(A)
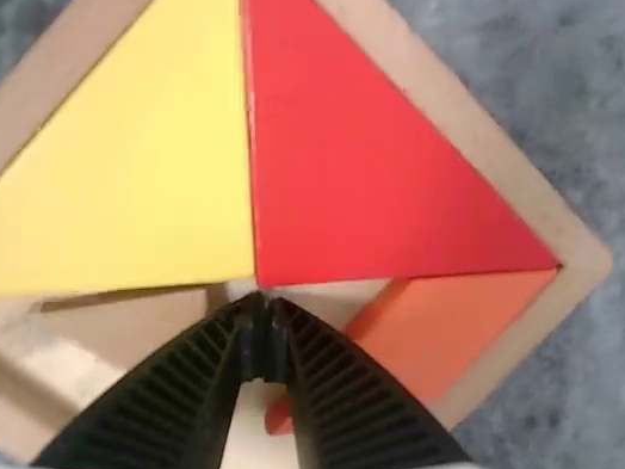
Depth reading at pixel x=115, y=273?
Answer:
About 11cm
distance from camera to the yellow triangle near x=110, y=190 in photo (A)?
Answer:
About 11cm
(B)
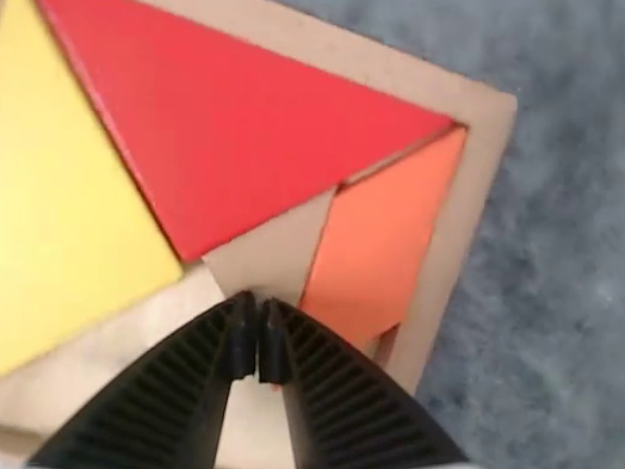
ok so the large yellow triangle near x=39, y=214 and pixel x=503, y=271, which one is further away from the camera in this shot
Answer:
Pixel x=503, y=271
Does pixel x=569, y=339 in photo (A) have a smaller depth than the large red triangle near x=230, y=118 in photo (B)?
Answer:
No
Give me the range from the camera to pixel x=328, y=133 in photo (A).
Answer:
About 12cm
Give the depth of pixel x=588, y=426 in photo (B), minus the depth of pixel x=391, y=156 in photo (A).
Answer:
4cm
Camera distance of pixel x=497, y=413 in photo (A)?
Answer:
About 15cm
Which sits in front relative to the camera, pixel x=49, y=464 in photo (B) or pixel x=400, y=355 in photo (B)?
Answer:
Pixel x=49, y=464 in photo (B)
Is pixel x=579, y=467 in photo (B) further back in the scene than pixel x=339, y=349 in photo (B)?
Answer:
Yes
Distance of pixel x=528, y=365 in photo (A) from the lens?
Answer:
About 15cm
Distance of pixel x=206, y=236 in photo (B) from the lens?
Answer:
About 13cm
